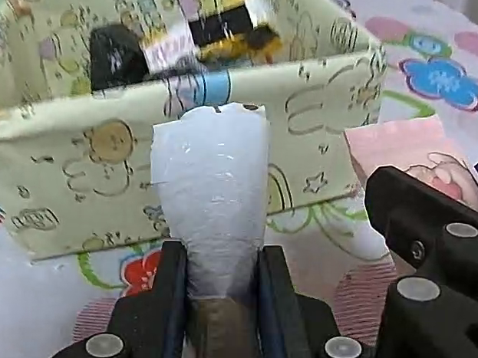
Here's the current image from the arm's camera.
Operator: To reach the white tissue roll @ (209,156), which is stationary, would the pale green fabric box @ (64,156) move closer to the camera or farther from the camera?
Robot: closer
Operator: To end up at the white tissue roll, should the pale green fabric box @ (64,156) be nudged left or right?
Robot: right
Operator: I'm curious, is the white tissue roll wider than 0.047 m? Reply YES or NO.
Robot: NO
